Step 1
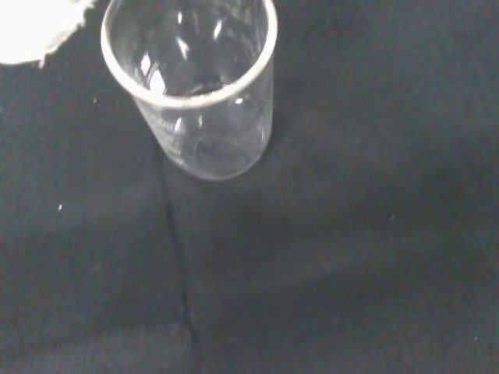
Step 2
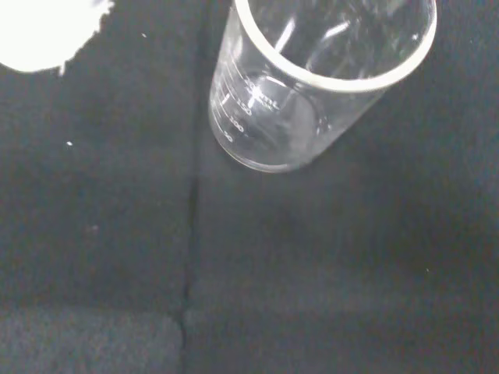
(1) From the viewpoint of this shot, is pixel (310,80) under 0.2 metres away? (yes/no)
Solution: yes
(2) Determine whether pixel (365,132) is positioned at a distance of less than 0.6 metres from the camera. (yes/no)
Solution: yes
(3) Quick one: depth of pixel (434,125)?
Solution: Looks like 0.266 metres.
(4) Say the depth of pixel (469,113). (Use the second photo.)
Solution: Looks like 0.272 metres.
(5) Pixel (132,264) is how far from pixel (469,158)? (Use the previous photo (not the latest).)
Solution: Just about 0.195 metres.
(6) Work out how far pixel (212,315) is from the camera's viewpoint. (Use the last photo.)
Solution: 0.212 metres or so.
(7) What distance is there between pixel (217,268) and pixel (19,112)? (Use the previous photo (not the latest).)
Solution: About 0.153 metres, straight-line.
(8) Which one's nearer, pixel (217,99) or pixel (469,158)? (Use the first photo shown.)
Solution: Pixel (217,99), I think.
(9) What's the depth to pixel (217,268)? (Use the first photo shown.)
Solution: Pixel (217,268) sits about 0.253 metres away.
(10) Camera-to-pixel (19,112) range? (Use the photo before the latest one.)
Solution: Depth: 0.287 metres.
